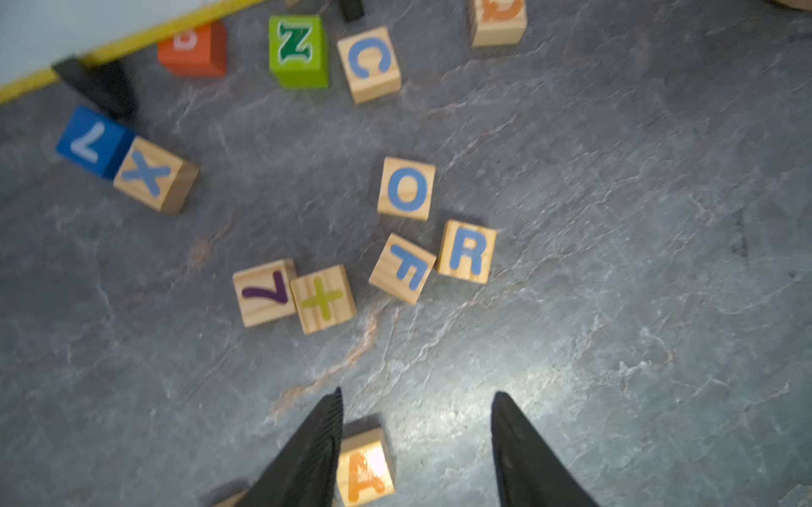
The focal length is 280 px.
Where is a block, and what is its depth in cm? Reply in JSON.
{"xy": [94, 143], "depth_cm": 15.9}
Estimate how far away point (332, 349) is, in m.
0.175
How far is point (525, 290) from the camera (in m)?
0.178
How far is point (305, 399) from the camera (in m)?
0.174
